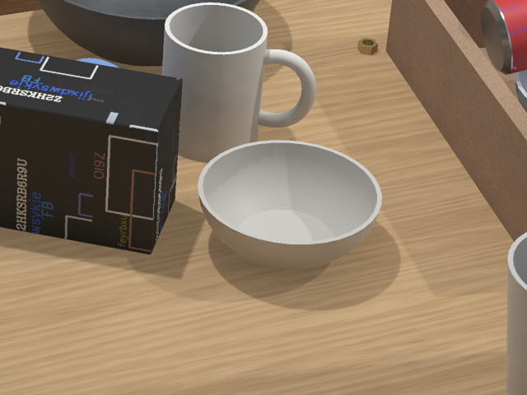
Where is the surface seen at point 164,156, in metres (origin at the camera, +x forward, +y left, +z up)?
(1.368, 0.062, 0.026)

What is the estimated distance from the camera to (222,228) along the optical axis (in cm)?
135.1

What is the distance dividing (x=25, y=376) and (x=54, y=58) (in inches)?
8.90

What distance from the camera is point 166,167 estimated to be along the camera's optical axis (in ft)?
4.541

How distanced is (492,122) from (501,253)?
9.0cm

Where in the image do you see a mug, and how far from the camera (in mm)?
(226, 77), 1440 mm

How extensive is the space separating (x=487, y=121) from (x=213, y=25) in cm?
20.0

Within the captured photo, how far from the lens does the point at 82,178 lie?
1362mm

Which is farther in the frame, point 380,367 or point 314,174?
point 314,174

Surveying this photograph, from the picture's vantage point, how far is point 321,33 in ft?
5.356

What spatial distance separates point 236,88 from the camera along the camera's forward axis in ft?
4.752

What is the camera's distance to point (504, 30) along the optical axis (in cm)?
147.9

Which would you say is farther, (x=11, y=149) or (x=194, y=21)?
(x=194, y=21)

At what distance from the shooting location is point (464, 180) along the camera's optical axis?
148.2 centimetres

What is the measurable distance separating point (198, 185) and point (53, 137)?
0.098 m

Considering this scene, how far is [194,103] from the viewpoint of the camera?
4.766ft

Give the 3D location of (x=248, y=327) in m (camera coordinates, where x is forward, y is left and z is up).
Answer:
(1.331, 0.009, -0.079)
